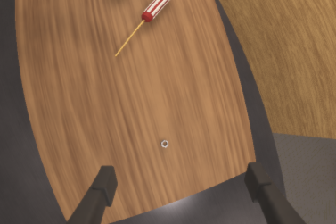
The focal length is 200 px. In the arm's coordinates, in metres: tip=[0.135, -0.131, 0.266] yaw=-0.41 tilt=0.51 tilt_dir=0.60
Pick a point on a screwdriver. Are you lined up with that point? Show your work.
Screwdriver: pixel (151, 12)
Spot straight below the gripper: (137, 139)
Error right in the image ~ 0.016 m
Error up in the image ~ 0.178 m
Image right, in the arm's axes = (cos(yaw), sin(yaw)) = (cos(-0.41), sin(-0.41)) = (0.917, -0.399)
Image up, in the arm's axes = (-sin(yaw), cos(yaw)) = (0.399, 0.917)
Move = error right * image right + error up * image up = 0.016 * (0.917, -0.399) + 0.178 * (0.399, 0.917) = (0.086, 0.157) m
New position = tip + move = (0.135, -0.131) + (0.086, 0.157) = (0.221, 0.026) m
Distance to move = sqrt(0.086**2 + 0.157**2) = 0.179 m
Lined up (within 0.02 m)? 0.179 >= 0.02, so no
